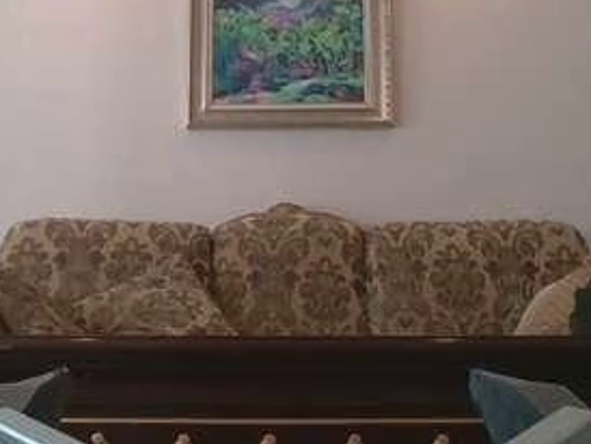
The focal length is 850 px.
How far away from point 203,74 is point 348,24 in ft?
1.997

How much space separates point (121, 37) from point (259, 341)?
2.516 meters

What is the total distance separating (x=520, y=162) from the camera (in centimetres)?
331.2

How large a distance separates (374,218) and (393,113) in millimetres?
424

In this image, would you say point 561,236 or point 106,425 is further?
point 561,236

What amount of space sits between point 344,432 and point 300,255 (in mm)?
1850

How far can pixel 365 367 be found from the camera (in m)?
1.090

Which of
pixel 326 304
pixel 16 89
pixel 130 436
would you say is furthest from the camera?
pixel 16 89

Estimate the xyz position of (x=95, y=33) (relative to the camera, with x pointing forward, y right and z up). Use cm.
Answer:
(334.1, -80.9, 76.4)

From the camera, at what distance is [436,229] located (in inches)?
116.84

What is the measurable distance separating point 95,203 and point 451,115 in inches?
56.17

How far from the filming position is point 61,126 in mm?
3278

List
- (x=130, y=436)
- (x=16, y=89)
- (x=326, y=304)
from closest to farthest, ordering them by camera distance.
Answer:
(x=130, y=436) < (x=326, y=304) < (x=16, y=89)

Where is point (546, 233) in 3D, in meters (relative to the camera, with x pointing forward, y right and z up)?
(2.965, 0.854, -0.039)

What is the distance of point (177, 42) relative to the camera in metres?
3.345

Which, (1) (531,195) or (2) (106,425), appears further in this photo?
(1) (531,195)

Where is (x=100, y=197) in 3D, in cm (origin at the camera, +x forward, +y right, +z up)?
(324.1, -76.3, 9.7)

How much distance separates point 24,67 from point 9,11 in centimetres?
25.3

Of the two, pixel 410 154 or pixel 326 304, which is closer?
pixel 326 304

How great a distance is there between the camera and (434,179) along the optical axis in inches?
129.68

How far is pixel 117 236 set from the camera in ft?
9.610

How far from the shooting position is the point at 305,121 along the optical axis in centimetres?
330.8

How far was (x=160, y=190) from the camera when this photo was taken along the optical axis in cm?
325.3
